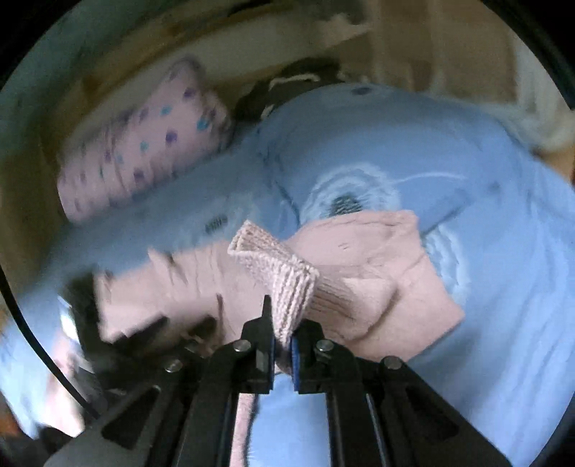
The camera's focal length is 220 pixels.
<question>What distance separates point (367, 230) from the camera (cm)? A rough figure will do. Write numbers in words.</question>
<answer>Nineteen centimetres</answer>
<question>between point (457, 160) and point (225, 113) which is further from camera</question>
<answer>Point (225, 113)</answer>
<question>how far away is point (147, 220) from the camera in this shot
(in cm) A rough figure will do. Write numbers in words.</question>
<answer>Fifty-one centimetres</answer>
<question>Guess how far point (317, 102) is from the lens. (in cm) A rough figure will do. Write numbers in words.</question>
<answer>Forty-four centimetres</answer>
